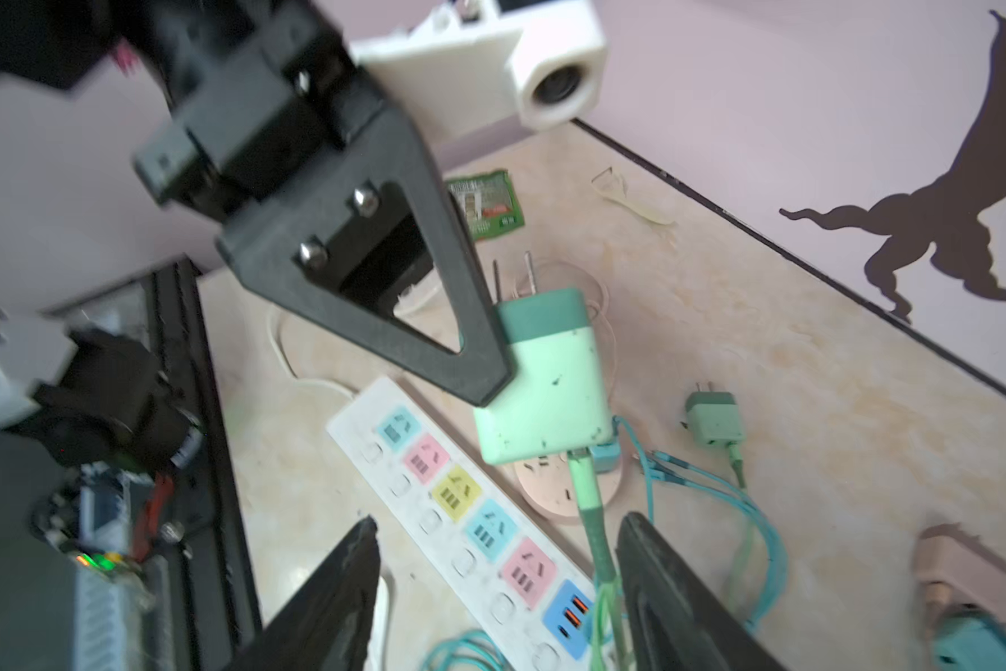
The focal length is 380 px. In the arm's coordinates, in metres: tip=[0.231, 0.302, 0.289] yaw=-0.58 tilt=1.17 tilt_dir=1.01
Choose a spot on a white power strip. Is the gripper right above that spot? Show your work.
White power strip: pixel (515, 579)
Where the gripper would land: (508, 621)
Gap right in the picture ≈ 0.005 m
Gap up in the picture ≈ 0.025 m
Picture right, in the arm's axes = (cos(yaw), sin(yaw)) = (cos(-0.58), sin(-0.58)) = (0.836, -0.548)
Picture up, in the arm's axes = (-sin(yaw), cos(yaw)) = (0.548, 0.836)
Move = gap right × picture right + gap up × picture up = 0.005 × (0.836, -0.548) + 0.025 × (0.548, 0.836) = (0.018, 0.018) m
Goal = tip + move = (0.231, 0.302) + (0.018, 0.018) = (0.249, 0.320) m
Distance to move = √(0.018² + 0.018²) = 0.025 m
Lined up (within 0.02 m)? 0.025 ≥ 0.02, so no
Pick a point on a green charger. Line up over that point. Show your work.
Green charger: pixel (548, 415)
Where the gripper would land: (508, 621)
Gap right in the picture ≈ 0.016 m
Gap up in the picture ≈ 0.028 m
Picture right, in the arm's axes = (cos(yaw), sin(yaw)) = (cos(-0.58), sin(-0.58)) = (0.836, -0.548)
Picture up, in the arm's axes = (-sin(yaw), cos(yaw)) = (0.548, 0.836)
Move = gap right × picture right + gap up × picture up = 0.016 × (0.836, -0.548) + 0.028 × (0.548, 0.836) = (0.029, 0.015) m
Goal = tip + move = (0.231, 0.302) + (0.029, 0.015) = (0.260, 0.317) m
Distance to move = √(0.029² + 0.015²) = 0.033 m
Lined up before moving (within 0.02 m)? 0.033 ≥ 0.02, so no
